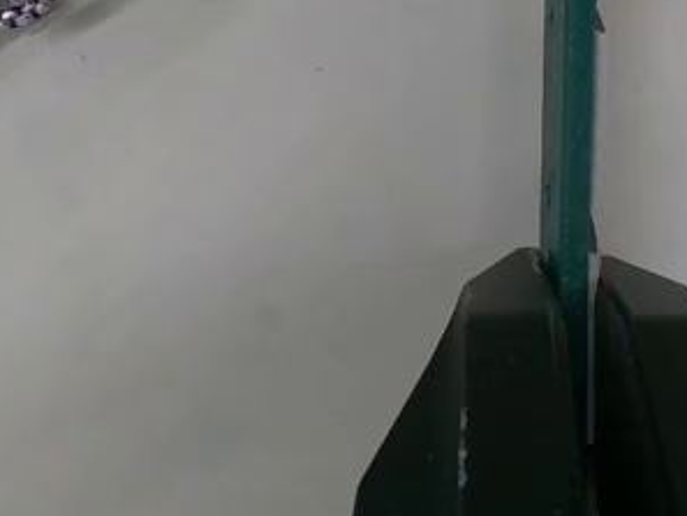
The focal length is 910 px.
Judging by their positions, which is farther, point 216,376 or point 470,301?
point 216,376

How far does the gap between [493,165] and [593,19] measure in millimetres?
20

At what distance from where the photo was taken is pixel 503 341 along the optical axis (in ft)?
0.242

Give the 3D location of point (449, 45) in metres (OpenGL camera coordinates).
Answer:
(0.012, 0.024, -0.102)

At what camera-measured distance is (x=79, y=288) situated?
0.359 feet

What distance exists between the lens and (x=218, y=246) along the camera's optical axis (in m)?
0.108

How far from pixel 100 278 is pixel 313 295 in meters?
0.024

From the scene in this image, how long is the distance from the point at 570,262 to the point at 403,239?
0.021 metres

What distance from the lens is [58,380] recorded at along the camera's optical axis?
11.0cm

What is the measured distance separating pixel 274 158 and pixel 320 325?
2.0cm

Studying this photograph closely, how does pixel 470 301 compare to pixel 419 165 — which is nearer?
pixel 470 301

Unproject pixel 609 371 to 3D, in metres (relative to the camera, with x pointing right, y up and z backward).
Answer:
(0.024, -0.010, -0.080)

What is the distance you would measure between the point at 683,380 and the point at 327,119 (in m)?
0.053

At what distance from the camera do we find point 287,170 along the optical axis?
0.350 ft

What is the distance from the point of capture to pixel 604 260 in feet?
0.309

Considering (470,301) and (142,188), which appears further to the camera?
(142,188)

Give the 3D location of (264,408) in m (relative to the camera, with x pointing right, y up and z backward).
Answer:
(-0.009, -0.017, -0.107)

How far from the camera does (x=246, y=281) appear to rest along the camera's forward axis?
107 millimetres

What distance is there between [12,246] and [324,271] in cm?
3.6

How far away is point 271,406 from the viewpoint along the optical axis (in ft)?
0.349

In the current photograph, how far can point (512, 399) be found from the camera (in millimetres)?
68
